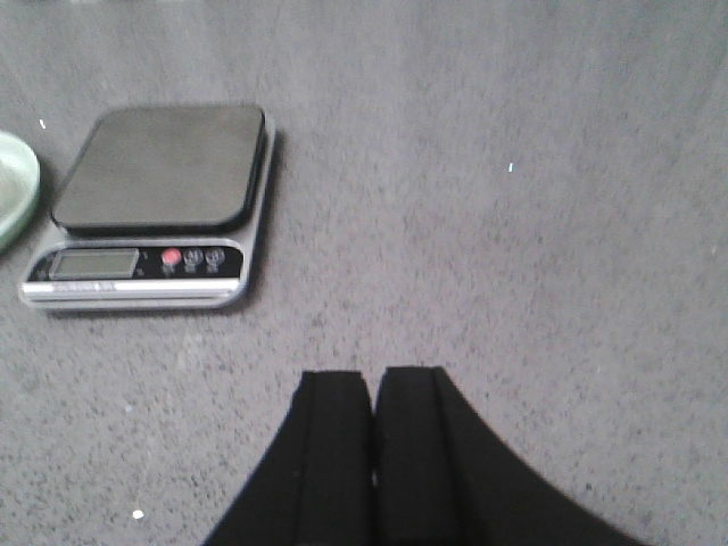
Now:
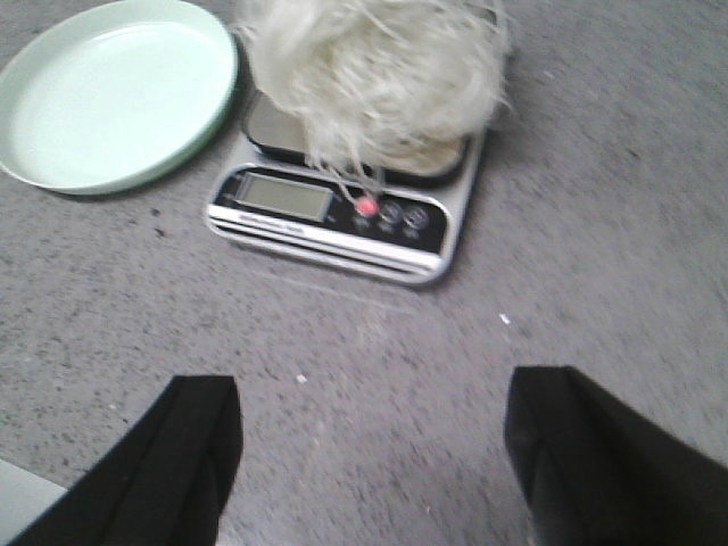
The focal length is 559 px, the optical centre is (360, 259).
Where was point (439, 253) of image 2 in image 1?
[238, 276]
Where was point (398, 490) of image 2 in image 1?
[227, 470]
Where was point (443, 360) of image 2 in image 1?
[254, 359]
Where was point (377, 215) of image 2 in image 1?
[181, 261]
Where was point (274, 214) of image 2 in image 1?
[87, 278]
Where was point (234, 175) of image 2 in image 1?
[46, 257]
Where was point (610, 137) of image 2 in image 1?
[361, 180]
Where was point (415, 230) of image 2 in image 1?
[215, 266]
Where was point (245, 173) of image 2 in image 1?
[55, 254]
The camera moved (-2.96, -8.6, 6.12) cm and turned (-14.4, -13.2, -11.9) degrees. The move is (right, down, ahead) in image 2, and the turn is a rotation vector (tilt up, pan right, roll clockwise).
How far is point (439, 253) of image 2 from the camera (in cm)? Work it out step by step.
Same point in image 1: (238, 276)
Lens distortion: small
Without the rotation = (238, 276) rotated by (14.4, 13.2, 11.9) degrees = (381, 123)
Disparity in y = 123 - 253 = -130 px
Pixels from centre = 123 - 259 = -136 px
Depth = (focal length * move down - pixels from centre * move ahead) / disparity = (559 * (-8.6) - (-136) * 6.12) / (-130) = (-4807.4 - (-832.32)) / (-130) = -3975.08 / (-130) = 30.6 cm
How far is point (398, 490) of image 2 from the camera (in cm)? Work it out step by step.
Same point in image 1: (227, 470)
Lens distortion: small
Without the rotation = (227, 470) rotated by (14.4, 13.2, 11.9) degrees = (338, 301)
Disparity in y = 301 - 490 = -189 px
Pixels from centre = 301 - 259 = 42 px
Depth = (focal length * move down - pixels from centre * move ahead) / disparity = (559 * (-8.6) - 42 * 6.12) / (-189) = (-4807.4 - 257.04) / (-189) = -5064.44 / (-189) = 26.8 cm
